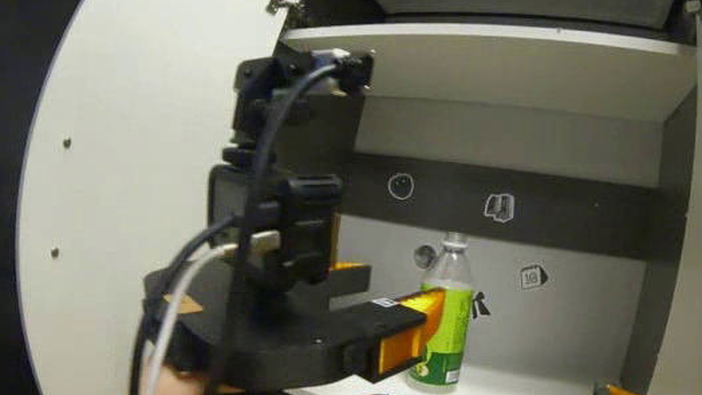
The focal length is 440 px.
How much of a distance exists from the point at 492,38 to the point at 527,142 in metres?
0.21

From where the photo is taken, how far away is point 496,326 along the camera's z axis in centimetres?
53.7

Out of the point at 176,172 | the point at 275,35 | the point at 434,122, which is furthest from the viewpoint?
the point at 434,122

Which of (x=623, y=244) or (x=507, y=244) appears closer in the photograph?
(x=623, y=244)

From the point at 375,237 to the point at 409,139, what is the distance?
0.17 m

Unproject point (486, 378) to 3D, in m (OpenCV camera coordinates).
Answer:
(0.154, 0.256, 0.467)

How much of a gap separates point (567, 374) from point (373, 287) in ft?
1.04

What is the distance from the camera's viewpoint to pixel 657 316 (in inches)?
13.27

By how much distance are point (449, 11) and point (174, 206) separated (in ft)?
1.80

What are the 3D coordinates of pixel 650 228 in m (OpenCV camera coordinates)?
(0.376, 0.045, 0.445)

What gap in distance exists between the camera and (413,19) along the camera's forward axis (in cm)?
69.5

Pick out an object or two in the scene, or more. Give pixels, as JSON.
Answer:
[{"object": "bottle", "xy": [449, 323]}]

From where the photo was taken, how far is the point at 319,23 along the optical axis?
1.829 feet

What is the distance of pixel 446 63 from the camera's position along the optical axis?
1.590 feet

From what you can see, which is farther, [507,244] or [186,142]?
[507,244]

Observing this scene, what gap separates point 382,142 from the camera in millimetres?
652

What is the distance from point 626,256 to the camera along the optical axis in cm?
46.0

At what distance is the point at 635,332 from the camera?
1.383ft
